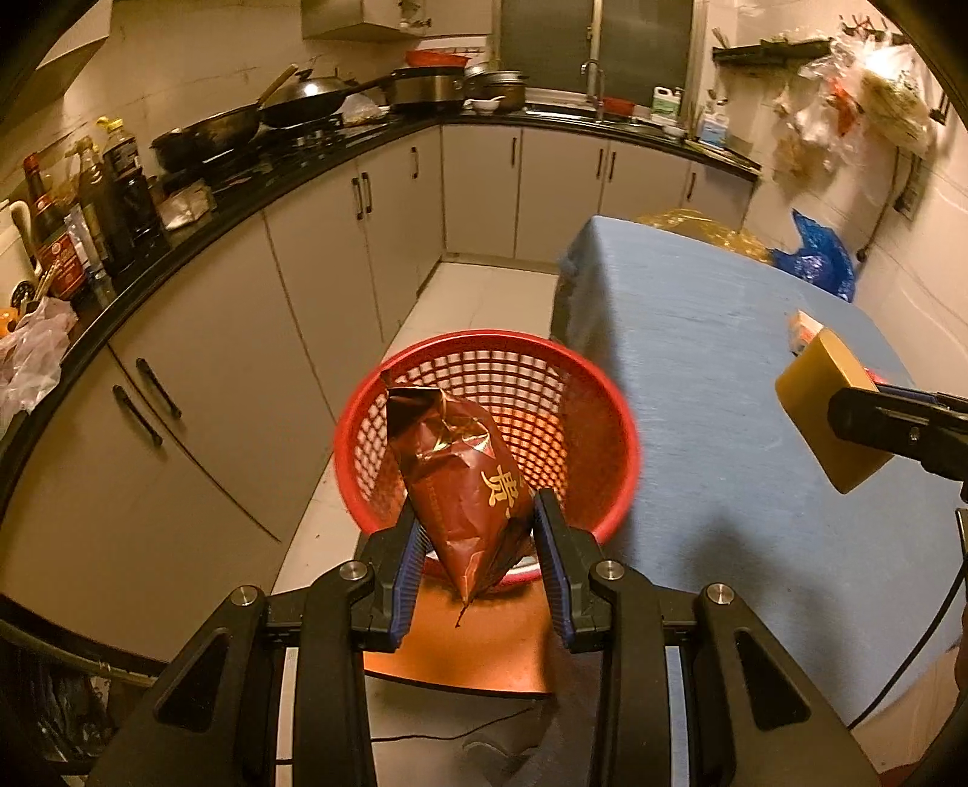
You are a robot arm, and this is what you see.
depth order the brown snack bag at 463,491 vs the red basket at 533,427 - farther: red basket
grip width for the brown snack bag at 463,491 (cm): 3.3
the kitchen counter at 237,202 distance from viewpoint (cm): 47.6
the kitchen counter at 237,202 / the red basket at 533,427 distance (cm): 61.8
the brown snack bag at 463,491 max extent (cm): 6.0
